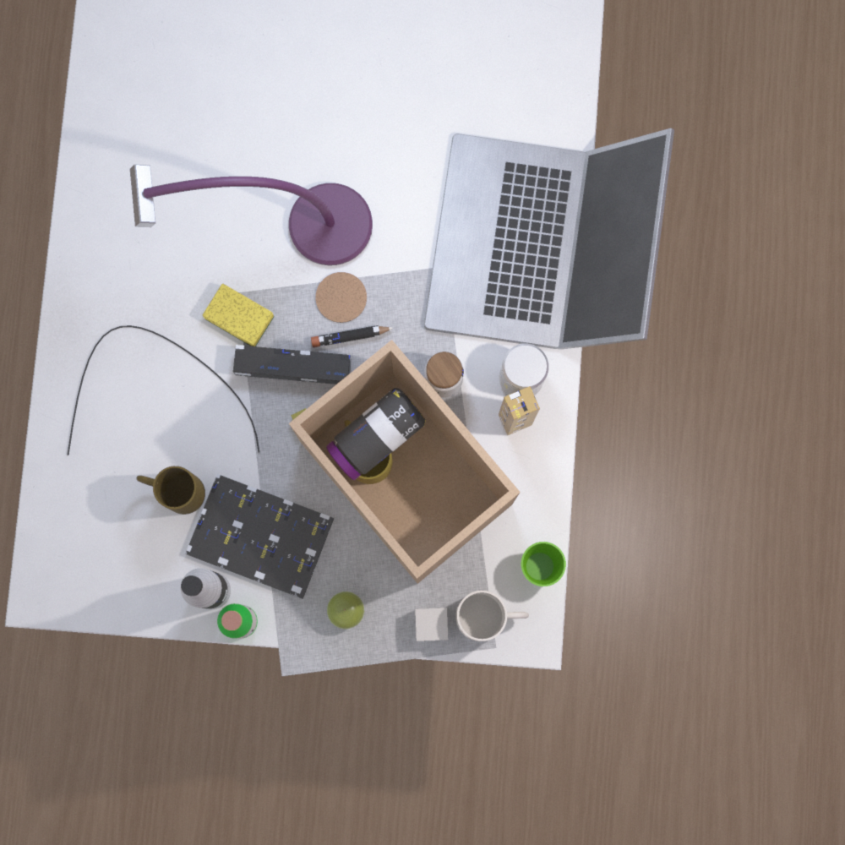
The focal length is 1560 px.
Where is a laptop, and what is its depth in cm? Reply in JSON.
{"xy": [549, 241], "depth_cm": 258.4}
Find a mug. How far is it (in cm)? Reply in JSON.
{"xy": [177, 489], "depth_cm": 253.7}
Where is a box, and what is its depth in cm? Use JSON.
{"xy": [291, 364], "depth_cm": 253.2}
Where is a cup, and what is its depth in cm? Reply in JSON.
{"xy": [543, 564], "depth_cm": 252.0}
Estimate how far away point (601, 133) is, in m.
3.30
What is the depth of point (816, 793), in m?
3.11
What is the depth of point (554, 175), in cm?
260.0
